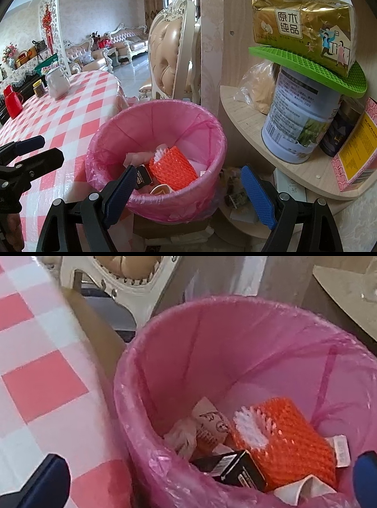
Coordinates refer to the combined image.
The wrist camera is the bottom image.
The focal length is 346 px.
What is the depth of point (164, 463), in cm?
18.6
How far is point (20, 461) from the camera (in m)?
0.194
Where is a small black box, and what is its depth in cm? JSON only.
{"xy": [236, 469], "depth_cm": 25.8}
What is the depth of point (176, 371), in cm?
35.7
